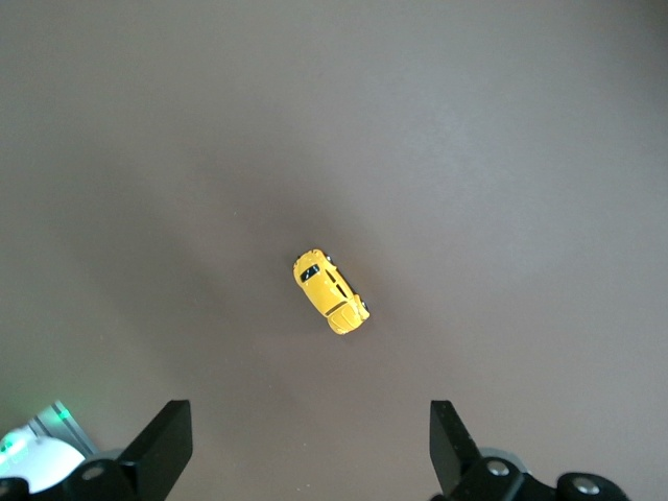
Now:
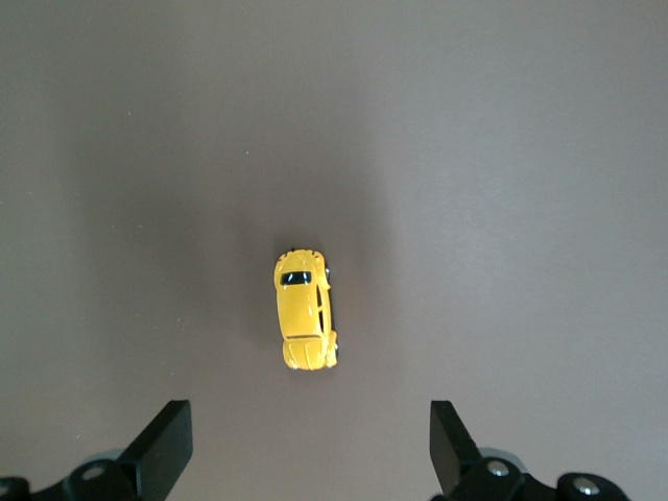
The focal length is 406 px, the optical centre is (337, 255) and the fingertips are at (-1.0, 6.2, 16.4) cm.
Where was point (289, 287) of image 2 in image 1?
[309, 281]
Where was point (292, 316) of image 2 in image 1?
[321, 299]
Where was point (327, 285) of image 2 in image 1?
[333, 267]
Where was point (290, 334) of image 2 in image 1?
[327, 311]
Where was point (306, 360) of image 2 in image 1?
[348, 323]
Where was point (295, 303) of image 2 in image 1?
[318, 289]
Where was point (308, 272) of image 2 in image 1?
[315, 265]
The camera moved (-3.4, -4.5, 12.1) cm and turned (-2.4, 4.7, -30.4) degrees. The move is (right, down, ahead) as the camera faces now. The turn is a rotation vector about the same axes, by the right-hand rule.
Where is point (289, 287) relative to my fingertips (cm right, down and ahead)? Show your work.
Match in image 1: (309, 281)
Lens distortion: small
Corrected for the turn = (309, 281) rotated by (2.4, -4.7, 30.4) degrees = (272, 238)
Shift in y = 238 − 287 = -49 px
Pixels from centre = 238 − 255 = -17 px
Depth = (focal length × move down − pixels from centre × move ahead) ÷ shift = (406 × (-4.5) − (-17) × 12.1) ÷ (-49) = (-1827 − (-205.7)) ÷ (-49) = -1621.3 ÷ (-49) = 33.1 cm
Right of the camera = (x − centre x) × depth ÷ focal length = (289 − 337) × 33.1 ÷ 406 = -3.9 cm
Down from the camera = (y − centre y) × depth ÷ focal length = (287 − 255) × 33.1 ÷ 406 = 2.6 cm
From the fingertips = (right, down, depth) − fingertips = (-3.9, 2.6, 33.1) − (-1.0, 6.2, 16.4) = (-2.9, -3.6, 16.7) cm
Is that point where the fingertips would close? no
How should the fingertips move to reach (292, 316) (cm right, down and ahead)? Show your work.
Match in image 1: (321, 299)
Lens distortion: small
Corrected for the turn = (321, 299) rotated by (2.4, -4.7, 30.4) degrees = (273, 260)
Shift in y = 260 − 316 = -56 px
Pixels from centre = 260 − 255 = 5 px
Depth = (focal length × move down − pixels from centre × move ahead) ÷ shift = (406 × (-4.5) − 5 × 12.1) ÷ (-56) = (-1827 − 60.5) ÷ (-56) = -1887.5 ÷ (-56) = 33.7 cm
Right of the camera = (x − centre x) × depth ÷ focal length = (292 − 337) × 33.7 ÷ 406 = -3.7 cm
Down from the camera = (y − centre y) × depth ÷ focal length = (316 − 255) × 33.7 ÷ 406 = 5.1 cm
From the fingertips = (right, down, depth) − fingertips = (-3.7, 5.1, 33.7) − (-1.0, 6.2, 16.4) = (-2.7, -1.1, 17.3) cm
Is that point where the fingertips would close? no
